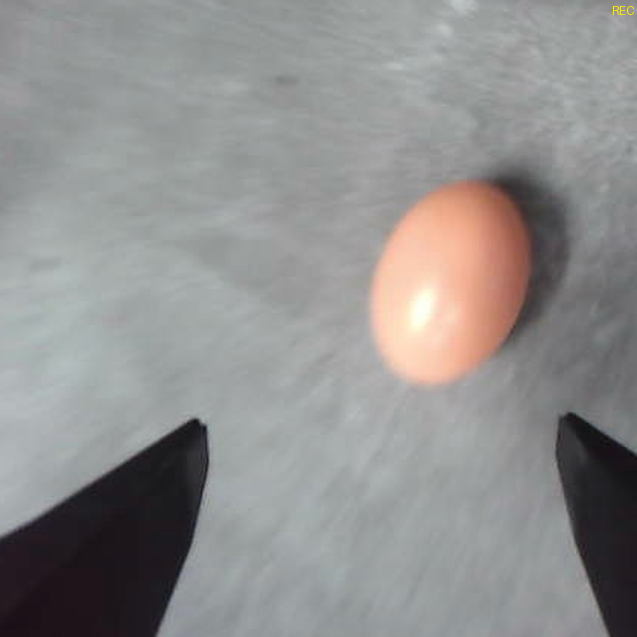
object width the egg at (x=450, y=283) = 0.044 m
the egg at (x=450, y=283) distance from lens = 0.187 m
